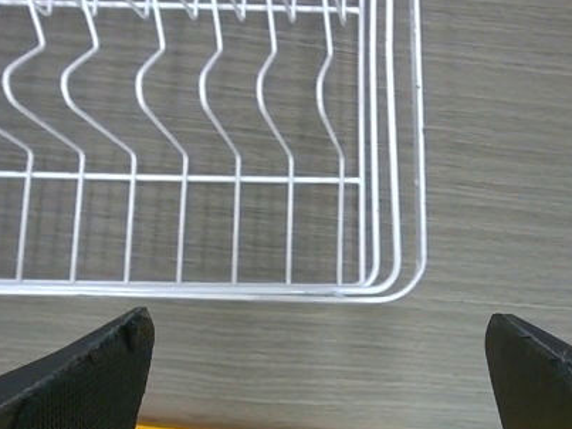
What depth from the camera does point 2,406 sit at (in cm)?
8.4

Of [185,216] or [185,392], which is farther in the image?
[185,216]

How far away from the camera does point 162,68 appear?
37.2 centimetres

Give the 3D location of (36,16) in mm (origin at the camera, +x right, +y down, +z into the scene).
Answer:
(-158, -125, 379)

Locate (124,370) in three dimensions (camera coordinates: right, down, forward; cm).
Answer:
(-3.7, 3.6, 13.0)

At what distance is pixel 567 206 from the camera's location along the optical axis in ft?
1.114

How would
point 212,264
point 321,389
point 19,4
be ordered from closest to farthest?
1. point 321,389
2. point 212,264
3. point 19,4

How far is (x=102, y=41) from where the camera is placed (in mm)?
378

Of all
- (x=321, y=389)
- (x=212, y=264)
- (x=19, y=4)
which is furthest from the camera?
(x=19, y=4)

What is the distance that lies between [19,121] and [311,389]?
24.5 centimetres

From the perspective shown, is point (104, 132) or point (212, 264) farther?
point (104, 132)

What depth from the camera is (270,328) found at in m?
0.328

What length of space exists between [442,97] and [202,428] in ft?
0.828

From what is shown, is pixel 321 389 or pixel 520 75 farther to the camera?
pixel 520 75

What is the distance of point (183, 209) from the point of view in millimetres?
346

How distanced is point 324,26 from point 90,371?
1.026 ft

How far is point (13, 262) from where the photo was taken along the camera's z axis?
1.128ft

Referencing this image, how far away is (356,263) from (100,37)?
0.721 feet

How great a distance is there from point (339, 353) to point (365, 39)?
8.02 inches

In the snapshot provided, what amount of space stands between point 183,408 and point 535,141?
273 millimetres

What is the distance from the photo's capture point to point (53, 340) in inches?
13.05

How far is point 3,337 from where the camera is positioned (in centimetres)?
33.3

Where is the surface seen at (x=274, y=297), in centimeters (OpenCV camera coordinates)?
(-0.6, 4.9, 33.0)
